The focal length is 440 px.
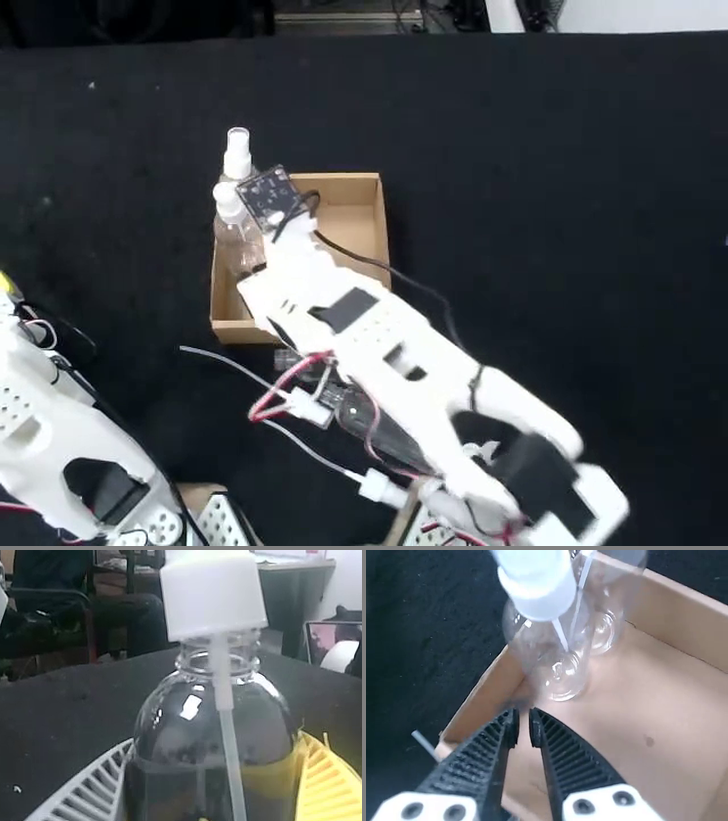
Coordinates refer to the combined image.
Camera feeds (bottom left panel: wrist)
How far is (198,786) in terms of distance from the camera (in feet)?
0.33

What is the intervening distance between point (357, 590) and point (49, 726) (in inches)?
77.65

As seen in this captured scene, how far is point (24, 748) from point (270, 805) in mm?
219

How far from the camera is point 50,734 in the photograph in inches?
11.87

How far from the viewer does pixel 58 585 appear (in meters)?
1.60

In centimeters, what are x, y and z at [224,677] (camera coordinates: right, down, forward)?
(1.0, -0.2, 9.8)

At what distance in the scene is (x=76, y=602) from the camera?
1604 millimetres

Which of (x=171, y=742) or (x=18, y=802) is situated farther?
(x=18, y=802)

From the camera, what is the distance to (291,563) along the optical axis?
2.01 meters

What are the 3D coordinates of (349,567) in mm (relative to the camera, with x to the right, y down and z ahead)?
(795, -558, 2021)

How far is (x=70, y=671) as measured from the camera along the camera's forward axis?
41.4 centimetres

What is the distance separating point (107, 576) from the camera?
6.161ft

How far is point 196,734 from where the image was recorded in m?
0.10

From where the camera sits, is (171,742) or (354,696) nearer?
(171,742)

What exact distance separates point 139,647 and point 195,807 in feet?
5.66

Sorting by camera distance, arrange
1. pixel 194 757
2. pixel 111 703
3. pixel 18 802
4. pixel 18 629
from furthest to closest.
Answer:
pixel 18 629, pixel 111 703, pixel 18 802, pixel 194 757
